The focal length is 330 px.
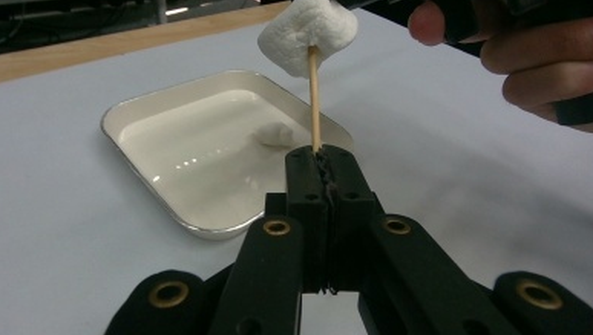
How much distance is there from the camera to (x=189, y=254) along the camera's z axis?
19.3 cm

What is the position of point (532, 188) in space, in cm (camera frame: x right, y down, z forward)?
(19.8, 1.8, 28.4)

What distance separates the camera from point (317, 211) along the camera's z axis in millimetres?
79

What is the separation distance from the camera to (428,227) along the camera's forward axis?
0.775 ft

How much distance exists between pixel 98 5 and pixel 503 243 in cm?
233.4

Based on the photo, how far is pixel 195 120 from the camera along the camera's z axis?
281 millimetres

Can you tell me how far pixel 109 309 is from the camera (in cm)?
16.4

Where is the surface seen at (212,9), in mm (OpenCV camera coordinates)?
(-570, -1066, 2207)

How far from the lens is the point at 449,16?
16.9 cm

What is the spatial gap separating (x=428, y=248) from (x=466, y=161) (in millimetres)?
264

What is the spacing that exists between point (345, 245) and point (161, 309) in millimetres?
44

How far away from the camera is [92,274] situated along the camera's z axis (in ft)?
0.576

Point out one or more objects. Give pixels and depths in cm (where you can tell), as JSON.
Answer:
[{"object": "white tray", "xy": [213, 144], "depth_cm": 26.3}, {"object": "wooden skewer", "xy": [314, 95]}]

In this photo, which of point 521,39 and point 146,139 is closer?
point 521,39

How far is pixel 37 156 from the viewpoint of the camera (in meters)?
0.229

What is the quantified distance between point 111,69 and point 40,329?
0.823ft

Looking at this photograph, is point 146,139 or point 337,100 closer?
point 146,139
